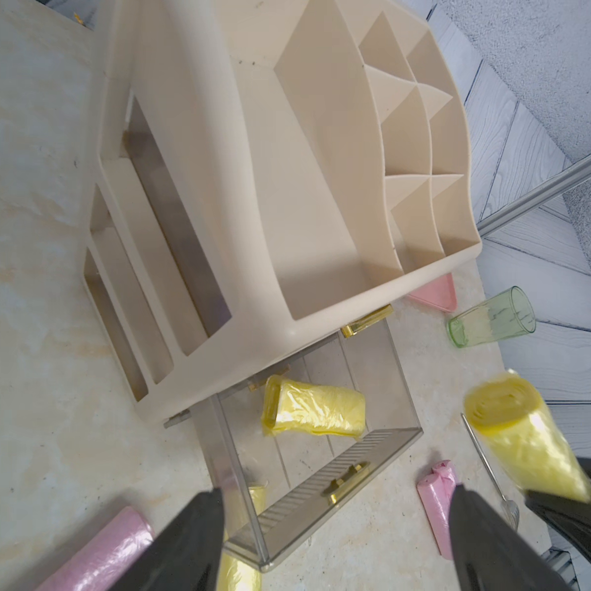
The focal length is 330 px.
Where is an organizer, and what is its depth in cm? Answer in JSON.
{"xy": [278, 179], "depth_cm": 17.3}
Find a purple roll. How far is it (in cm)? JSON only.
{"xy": [97, 565], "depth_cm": 23.6}
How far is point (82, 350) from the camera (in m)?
0.29
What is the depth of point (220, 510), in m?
0.09
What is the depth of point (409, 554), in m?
0.44
